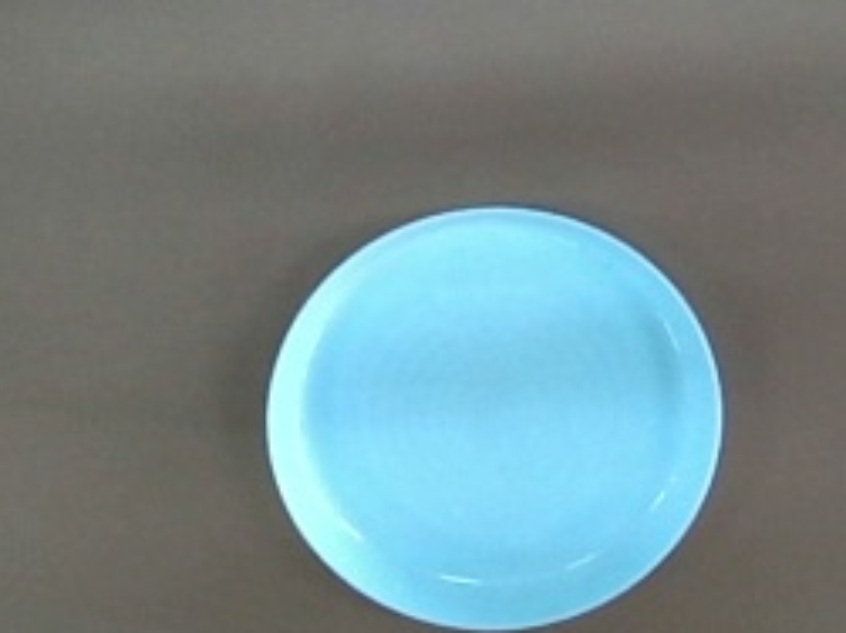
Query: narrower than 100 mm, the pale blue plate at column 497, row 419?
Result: no
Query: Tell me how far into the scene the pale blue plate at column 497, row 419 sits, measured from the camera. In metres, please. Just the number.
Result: 0.541
